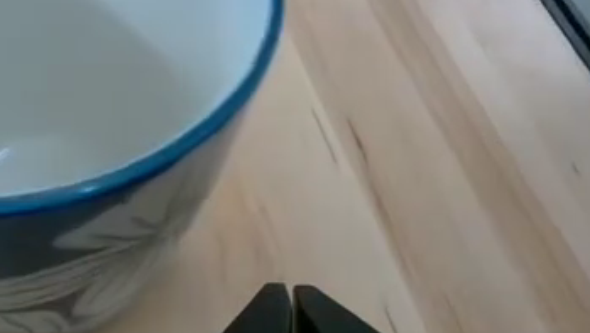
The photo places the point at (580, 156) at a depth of 24 centimetres.
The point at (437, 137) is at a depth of 22 centimetres.
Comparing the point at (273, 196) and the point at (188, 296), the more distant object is the point at (273, 196).
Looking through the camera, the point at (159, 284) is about 16 centimetres away.
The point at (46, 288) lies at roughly 9 centimetres from the camera.
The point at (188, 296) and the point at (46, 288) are 8 centimetres apart.
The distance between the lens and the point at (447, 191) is 21 centimetres.
